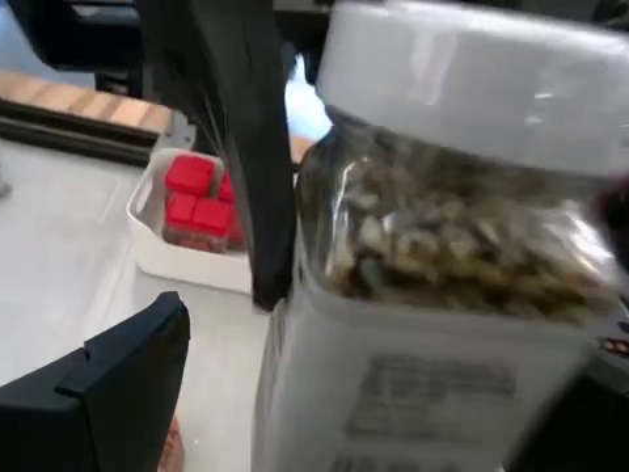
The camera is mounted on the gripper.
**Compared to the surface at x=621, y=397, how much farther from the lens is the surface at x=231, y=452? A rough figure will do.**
28 centimetres

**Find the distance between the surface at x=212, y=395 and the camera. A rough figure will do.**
38 centimetres

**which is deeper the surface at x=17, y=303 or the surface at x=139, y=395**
The surface at x=17, y=303

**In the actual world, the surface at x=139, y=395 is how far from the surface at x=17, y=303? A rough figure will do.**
40 centimetres

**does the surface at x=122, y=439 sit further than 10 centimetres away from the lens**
No

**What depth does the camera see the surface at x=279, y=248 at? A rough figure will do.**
8 centimetres

